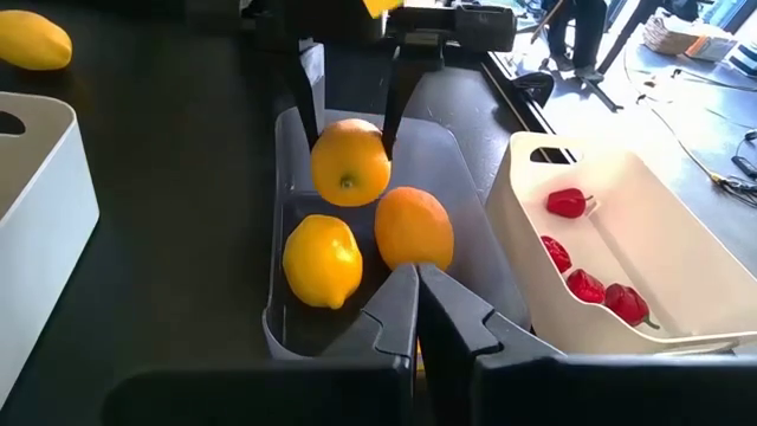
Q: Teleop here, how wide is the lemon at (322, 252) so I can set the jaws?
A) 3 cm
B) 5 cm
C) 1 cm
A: B
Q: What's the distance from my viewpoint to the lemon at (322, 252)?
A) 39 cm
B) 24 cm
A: B
